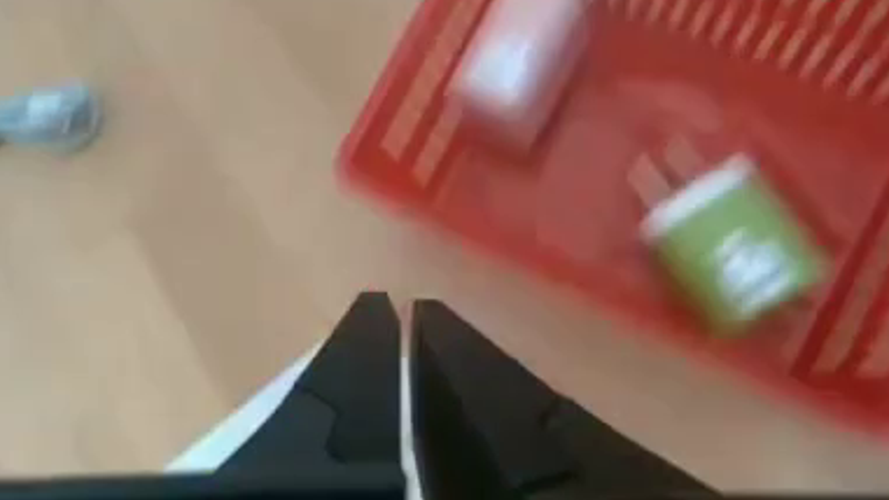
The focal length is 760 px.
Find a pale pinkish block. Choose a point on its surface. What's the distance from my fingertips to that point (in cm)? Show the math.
Where the fingertips would meet: pixel (423, 342), depth ≈ 10.9 cm
Pale pinkish block: pixel (519, 22), depth ≈ 22.7 cm
Ahead = object depth - fingertip depth = 22.7 - 10.9 = 11.8 cm
Right of the fingertips ≈ 4.0 cm
Down from the fingertips ≈ -7.6 cm
Distance = √(ahead² + right² + down²) = √(11.8² + 4.0² + (-7.6)²) = 14.6 cm
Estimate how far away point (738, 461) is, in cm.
22.1
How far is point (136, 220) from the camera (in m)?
0.300
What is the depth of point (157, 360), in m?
0.283
